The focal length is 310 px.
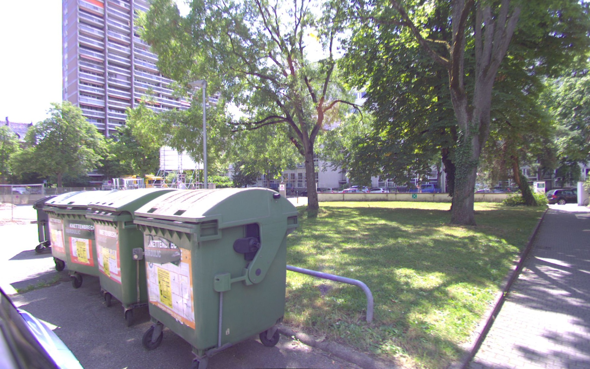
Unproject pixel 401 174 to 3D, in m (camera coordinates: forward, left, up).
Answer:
(15.81, -5.71, 0.47)

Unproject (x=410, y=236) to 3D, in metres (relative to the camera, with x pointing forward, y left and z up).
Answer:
(7.63, -2.99, -1.28)

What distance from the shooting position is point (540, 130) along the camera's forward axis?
1795 cm

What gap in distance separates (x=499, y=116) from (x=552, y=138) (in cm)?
944

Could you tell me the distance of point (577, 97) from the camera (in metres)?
24.9

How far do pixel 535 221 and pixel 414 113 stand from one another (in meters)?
6.56

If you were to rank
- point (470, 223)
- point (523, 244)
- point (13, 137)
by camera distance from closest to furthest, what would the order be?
point (523, 244) < point (470, 223) < point (13, 137)

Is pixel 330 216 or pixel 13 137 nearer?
pixel 330 216

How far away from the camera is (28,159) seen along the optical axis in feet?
125

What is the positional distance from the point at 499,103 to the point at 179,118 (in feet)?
42.2

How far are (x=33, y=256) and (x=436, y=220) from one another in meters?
12.1

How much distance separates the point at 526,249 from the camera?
648 cm

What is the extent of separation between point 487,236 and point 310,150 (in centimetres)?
889

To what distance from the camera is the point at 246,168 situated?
51.2 m

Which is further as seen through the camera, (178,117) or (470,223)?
(178,117)

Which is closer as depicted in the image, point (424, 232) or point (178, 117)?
point (424, 232)

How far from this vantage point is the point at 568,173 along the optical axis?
4504 centimetres

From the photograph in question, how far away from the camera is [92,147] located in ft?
142

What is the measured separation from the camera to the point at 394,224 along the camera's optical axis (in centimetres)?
983

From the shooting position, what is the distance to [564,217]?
533 inches

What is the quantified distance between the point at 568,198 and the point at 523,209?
15320mm

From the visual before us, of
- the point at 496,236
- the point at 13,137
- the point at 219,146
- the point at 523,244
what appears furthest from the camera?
the point at 13,137

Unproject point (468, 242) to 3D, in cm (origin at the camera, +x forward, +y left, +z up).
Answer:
(686, -398, -128)
